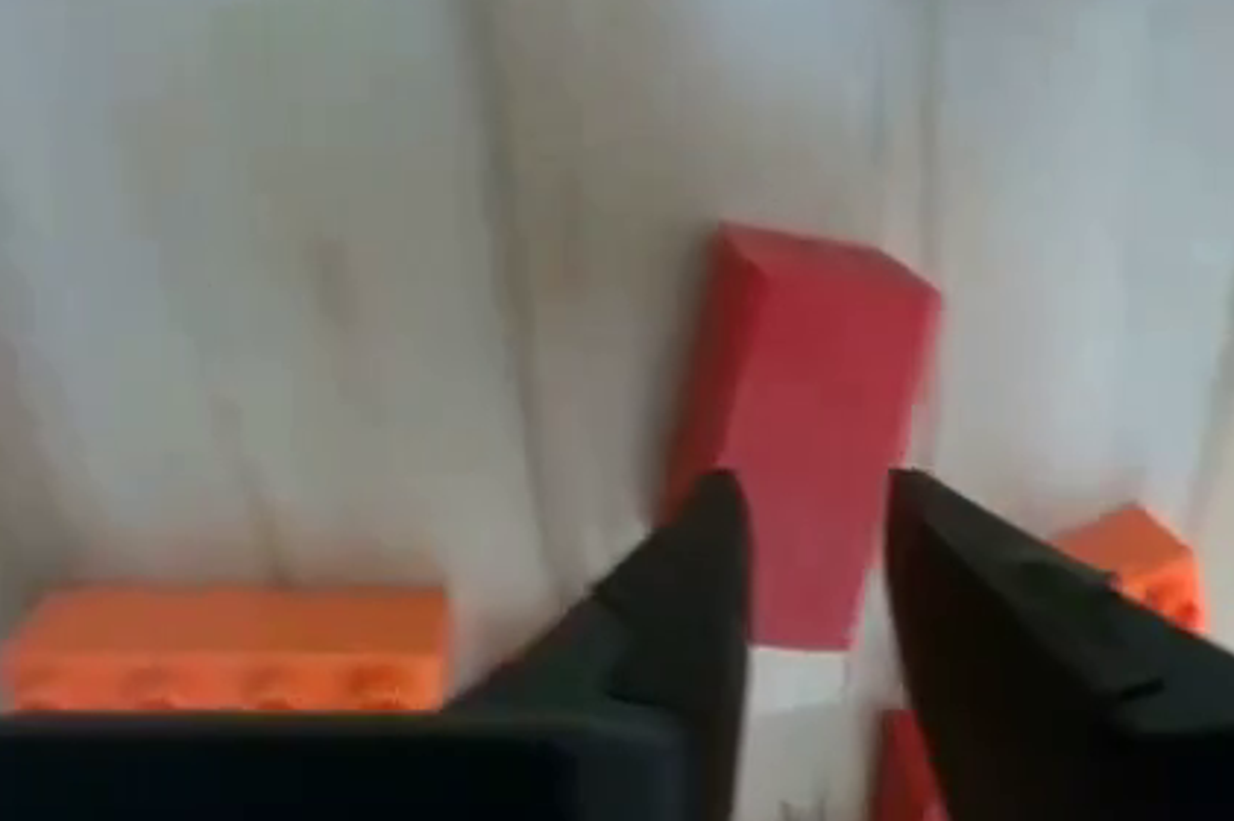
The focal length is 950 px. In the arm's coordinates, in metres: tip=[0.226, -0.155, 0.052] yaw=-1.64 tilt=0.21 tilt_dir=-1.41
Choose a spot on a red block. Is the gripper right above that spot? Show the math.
Red block: pixel (819, 318)
Where the gripper would land: (769, 421)
Error right in the image ≈ 0.007 m
Error up in the image ≈ 0.015 m
Image right, in the arm's axes = (cos(yaw), sin(yaw)) = (cos(-1.64), sin(-1.64)) = (-0.069, -0.998)
Image up, in the arm's axes = (-sin(yaw), cos(yaw)) = (0.998, -0.069)
Move = error right × image right + error up × image up = 0.007 × (-0.069, -0.998) + 0.015 × (0.998, -0.069) = (0.014, -0.008) m
Goal = tip + move = (0.226, -0.155) + (0.014, -0.008) = (0.240, -0.163) m
Length of the move = √(0.014² + (-0.008)²) = 0.016 m
Lined up (within 0.02 m)? 0.016 < 0.02, so yes
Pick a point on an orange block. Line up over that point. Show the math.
Orange block: pixel (115, 649)
Where the gripper would land: (769, 421)
Error right in the image ≈ -0.096 m
Error up in the image ≈ -0.034 m
Image right, in the arm's axes = (cos(yaw), sin(yaw)) = (cos(-1.64), sin(-1.64)) = (-0.069, -0.998)
Image up, in the arm's axes = (-sin(yaw), cos(yaw)) = (0.998, -0.069)
Move = error right × image right + error up × image up = -0.096 × (-0.069, -0.998) + (-0.034) × (0.998, -0.069) = (-0.027, 0.098) m
Goal = tip + move = (0.226, -0.155) + (-0.027, 0.098) = (0.199, -0.057) m
Length of the move = √((-0.027)² + 0.098²) = 0.102 m
Lined up before moving (within 0.02 m)? 0.102 ≥ 0.02, so no
